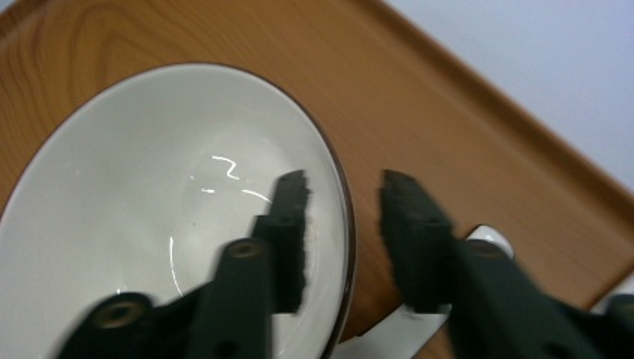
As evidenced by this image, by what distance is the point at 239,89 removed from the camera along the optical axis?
0.345 ft

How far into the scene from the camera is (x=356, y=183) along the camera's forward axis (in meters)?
0.15

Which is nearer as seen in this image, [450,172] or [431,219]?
[431,219]

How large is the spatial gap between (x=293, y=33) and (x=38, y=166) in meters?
0.14

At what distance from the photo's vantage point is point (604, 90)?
14.5 centimetres

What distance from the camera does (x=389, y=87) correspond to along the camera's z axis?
162 mm

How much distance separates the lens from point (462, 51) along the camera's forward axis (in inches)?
6.42

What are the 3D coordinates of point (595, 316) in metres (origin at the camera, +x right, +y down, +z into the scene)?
(0.048, 0.023, 0.055)

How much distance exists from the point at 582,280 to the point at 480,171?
5.5cm

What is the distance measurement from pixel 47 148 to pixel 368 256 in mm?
122

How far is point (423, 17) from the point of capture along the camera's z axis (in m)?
0.17

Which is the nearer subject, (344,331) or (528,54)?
(344,331)

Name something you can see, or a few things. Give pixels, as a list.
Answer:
- bowl (172, 217)

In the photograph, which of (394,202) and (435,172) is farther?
(435,172)

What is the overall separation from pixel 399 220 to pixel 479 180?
3.13 inches

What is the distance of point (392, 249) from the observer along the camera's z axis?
87 millimetres

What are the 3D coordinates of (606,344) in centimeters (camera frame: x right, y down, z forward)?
(4.6, 2.7, 5.2)

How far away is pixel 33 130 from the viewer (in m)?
0.20
